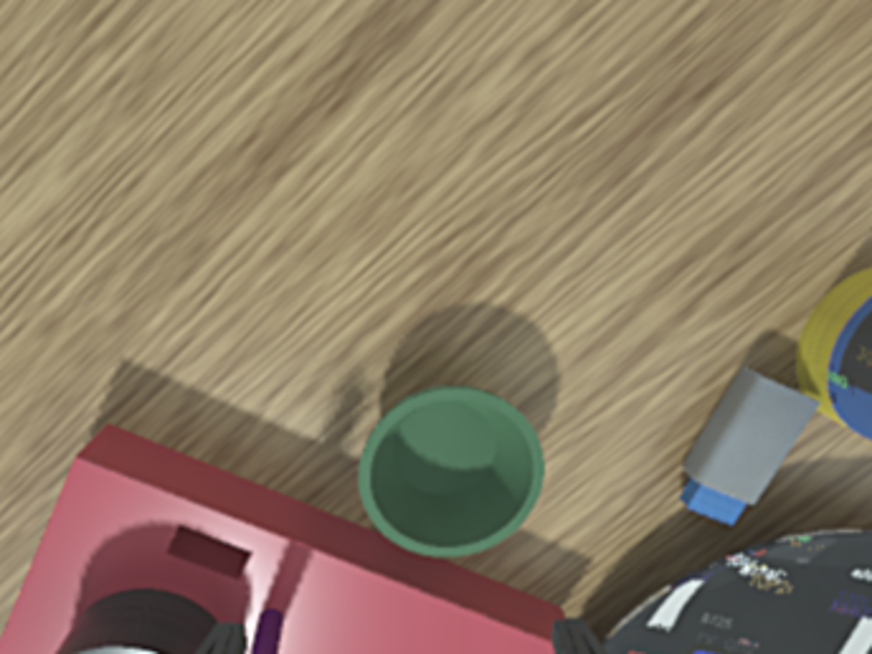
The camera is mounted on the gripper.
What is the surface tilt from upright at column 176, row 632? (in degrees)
around 0 deg

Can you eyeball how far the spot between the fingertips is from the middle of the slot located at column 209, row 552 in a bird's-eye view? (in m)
around 0.071 m

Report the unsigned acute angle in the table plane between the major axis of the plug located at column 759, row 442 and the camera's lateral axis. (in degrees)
around 65 deg

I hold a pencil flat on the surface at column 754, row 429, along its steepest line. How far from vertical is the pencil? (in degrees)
around 89 deg

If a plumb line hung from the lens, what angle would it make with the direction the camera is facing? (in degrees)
around 16 deg

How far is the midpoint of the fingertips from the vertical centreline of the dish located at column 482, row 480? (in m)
around 0.031 m

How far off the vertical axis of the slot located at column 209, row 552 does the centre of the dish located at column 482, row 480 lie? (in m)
around 0.077 m

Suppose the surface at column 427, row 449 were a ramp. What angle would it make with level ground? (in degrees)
around 0 deg

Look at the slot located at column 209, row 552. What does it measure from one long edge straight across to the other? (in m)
around 0.011 m

